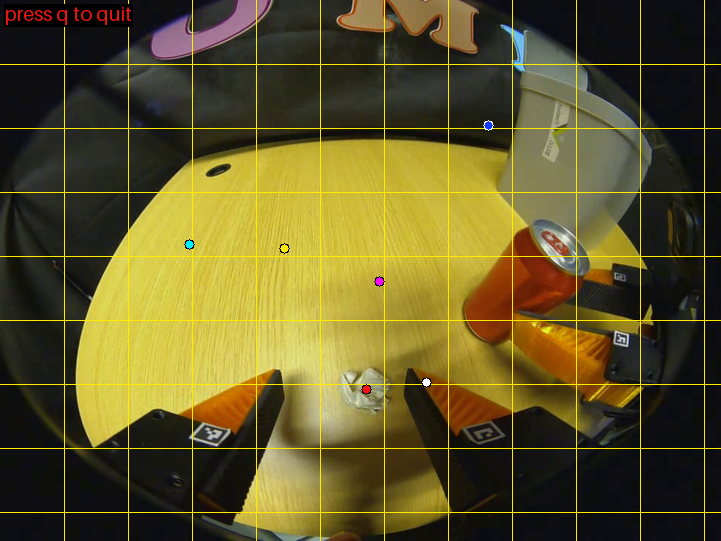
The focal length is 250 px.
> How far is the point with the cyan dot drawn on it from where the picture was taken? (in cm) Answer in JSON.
{"answer_cm": 23}
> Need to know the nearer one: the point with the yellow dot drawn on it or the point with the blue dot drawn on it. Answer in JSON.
{"answer": "point with the yellow dot drawn on it"}
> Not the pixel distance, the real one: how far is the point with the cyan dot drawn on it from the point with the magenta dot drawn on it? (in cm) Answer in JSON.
{"answer_cm": 23}
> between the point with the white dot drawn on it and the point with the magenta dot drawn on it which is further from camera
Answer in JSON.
{"answer": "point with the magenta dot drawn on it"}
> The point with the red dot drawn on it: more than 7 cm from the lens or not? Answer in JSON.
{"answer": true}
